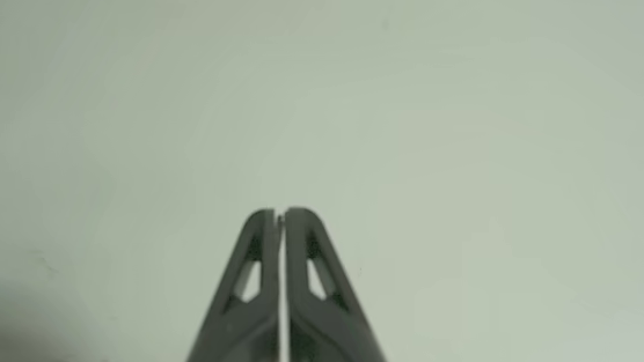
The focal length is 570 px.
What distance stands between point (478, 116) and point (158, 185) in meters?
0.37

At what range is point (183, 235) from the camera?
0.69 m

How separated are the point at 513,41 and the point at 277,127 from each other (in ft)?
0.84

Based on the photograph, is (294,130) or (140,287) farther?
(140,287)

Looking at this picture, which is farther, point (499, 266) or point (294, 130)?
point (499, 266)

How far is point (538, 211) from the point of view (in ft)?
2.31

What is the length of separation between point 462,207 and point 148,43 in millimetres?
407

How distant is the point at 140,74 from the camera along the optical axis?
570 millimetres

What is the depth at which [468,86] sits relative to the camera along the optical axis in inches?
23.91

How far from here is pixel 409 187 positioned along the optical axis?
26.55 inches

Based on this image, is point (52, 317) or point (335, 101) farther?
point (52, 317)

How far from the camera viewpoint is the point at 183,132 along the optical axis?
0.61 metres

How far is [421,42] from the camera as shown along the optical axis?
57.7cm

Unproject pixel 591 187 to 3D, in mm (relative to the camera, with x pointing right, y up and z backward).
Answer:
(313, -8, -689)

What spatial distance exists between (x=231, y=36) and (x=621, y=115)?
427 mm

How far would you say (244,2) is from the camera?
53.9 cm

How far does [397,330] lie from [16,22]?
24.15 inches

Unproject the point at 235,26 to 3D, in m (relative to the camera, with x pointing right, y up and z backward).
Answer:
(-0.086, 0.154, -0.551)

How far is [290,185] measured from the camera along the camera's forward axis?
0.66m

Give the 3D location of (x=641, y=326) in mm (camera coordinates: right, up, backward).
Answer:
(444, -204, -824)

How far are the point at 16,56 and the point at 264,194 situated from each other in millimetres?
307
